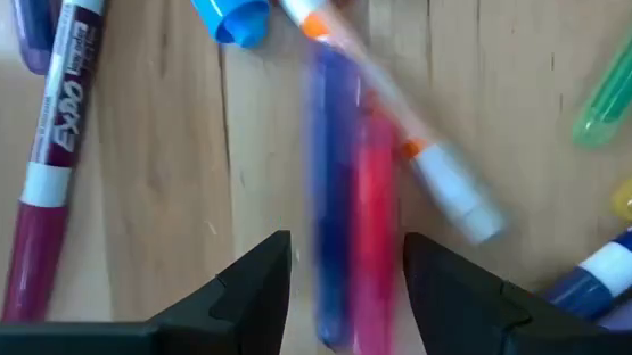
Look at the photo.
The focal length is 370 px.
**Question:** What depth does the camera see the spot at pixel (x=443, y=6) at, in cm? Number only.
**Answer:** 10.5

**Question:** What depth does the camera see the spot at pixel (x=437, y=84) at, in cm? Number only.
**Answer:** 10.6

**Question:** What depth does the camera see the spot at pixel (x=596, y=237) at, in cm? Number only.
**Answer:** 10.3

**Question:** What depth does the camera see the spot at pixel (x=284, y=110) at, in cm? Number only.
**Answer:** 11.2

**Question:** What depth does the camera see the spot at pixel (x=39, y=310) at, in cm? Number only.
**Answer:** 11.9

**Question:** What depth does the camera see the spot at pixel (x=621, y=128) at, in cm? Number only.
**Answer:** 10.0

